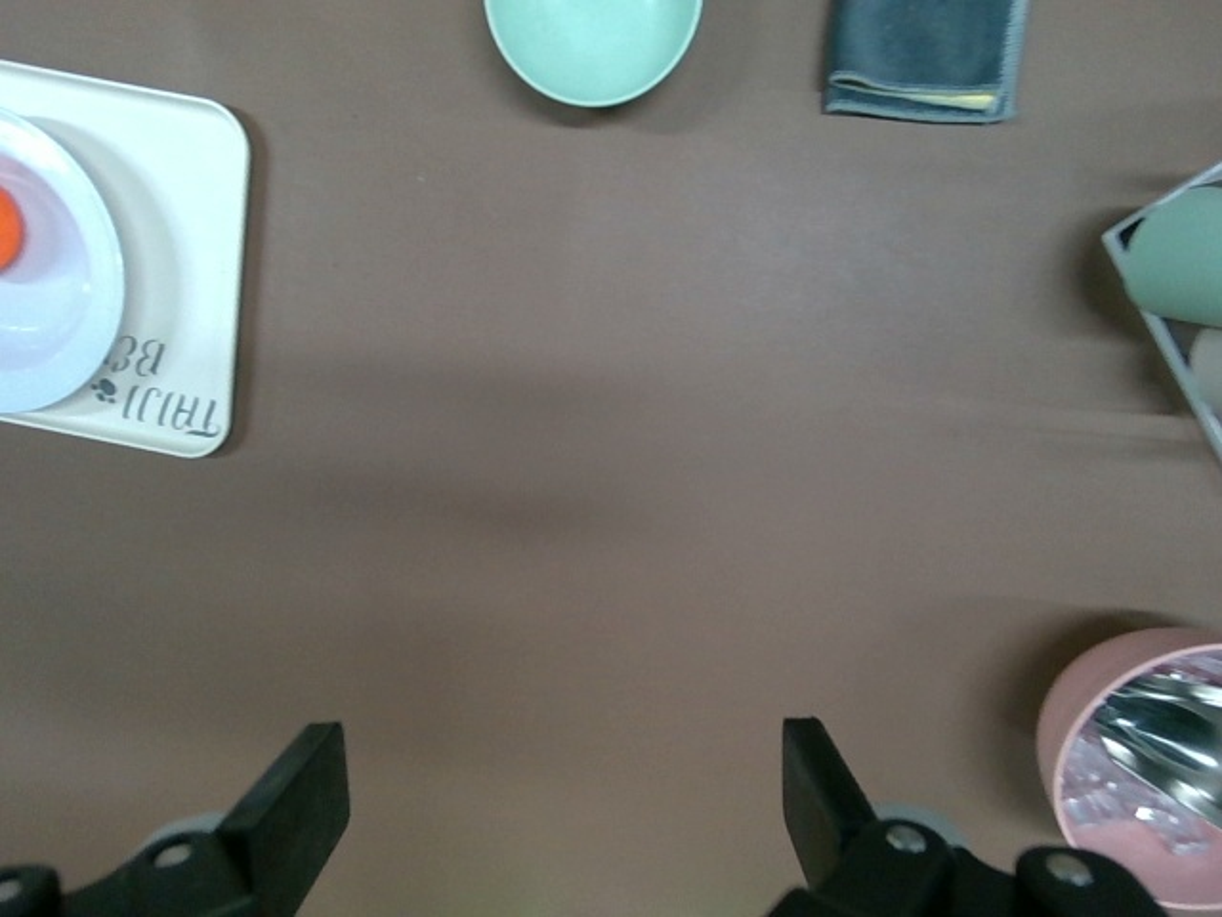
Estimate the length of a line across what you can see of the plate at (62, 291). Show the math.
Real size: about 18.7 cm
Edge pixels: (62, 148), (62, 398)
Size in the image = 398 - 148 = 250 px
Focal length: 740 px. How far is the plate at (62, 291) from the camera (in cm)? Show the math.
Depth = focal length * real size / size in the image = 740 * 18.7 / 250 = 55.4 cm
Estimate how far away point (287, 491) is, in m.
0.587
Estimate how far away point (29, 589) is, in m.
0.622
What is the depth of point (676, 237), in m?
0.525
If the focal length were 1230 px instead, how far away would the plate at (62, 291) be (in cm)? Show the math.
Depth = focal length * real size / size in the image = 1230 * 18.7 / 250 = 92.0 cm
